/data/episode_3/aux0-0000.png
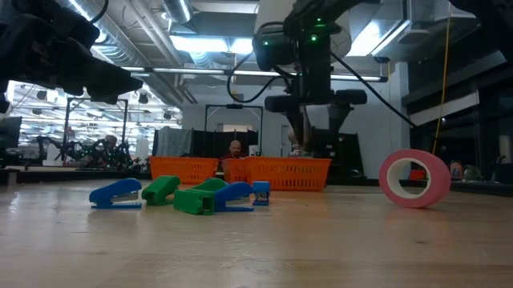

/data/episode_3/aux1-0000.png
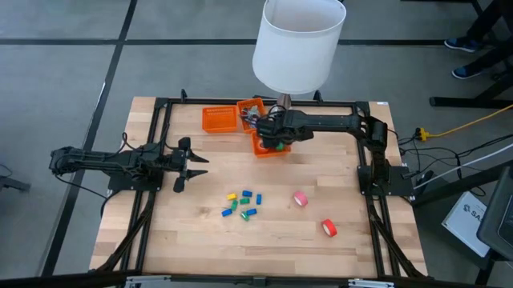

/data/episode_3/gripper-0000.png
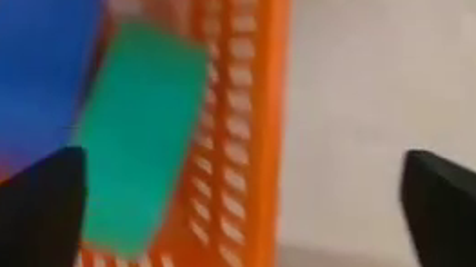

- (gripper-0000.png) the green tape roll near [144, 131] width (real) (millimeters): 25
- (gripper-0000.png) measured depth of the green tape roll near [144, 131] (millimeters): 133
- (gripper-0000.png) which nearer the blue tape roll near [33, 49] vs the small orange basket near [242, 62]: blue tape roll
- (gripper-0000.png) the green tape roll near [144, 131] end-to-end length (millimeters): 54
